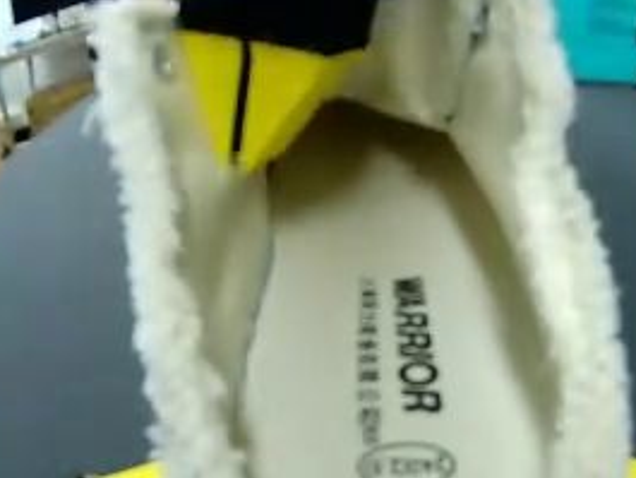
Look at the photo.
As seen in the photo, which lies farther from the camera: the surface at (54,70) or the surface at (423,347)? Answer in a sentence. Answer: Of the pair the surface at (54,70) and the surface at (423,347), the one farther out is the surface at (54,70).
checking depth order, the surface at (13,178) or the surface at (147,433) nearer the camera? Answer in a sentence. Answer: When the surface at (13,178) and the surface at (147,433) are compared by distance to the camera, the closer is the surface at (147,433).
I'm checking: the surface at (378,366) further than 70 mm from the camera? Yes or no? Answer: yes
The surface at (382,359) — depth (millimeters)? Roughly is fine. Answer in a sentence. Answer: Looking through the camera, the surface at (382,359) is about 103 mm away.
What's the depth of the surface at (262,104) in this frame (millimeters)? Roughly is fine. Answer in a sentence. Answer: The distance between the lens and the surface at (262,104) is 119 mm.
